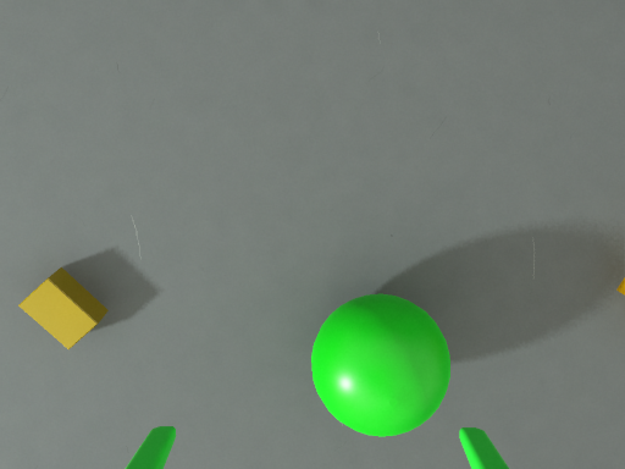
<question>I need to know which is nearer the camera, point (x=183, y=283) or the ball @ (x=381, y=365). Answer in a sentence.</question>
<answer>Checking point (x=183, y=283) against the ball @ (x=381, y=365), the one with less depth is the ball @ (x=381, y=365).</answer>
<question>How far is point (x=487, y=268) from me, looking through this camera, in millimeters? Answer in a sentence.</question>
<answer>Looking through the camera, point (x=487, y=268) is about 286mm away.</answer>
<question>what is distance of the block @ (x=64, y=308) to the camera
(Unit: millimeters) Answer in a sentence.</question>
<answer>The camera's distance to the block @ (x=64, y=308) comes out to 262mm.</answer>
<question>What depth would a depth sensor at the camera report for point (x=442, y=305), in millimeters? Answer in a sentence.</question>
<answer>Point (x=442, y=305) is at a depth of 291mm.</answer>
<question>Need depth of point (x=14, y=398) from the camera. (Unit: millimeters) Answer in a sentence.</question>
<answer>Point (x=14, y=398) sits 293mm from the camera.</answer>
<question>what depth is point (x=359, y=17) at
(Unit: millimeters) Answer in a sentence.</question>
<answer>Point (x=359, y=17) sits 249mm from the camera.</answer>
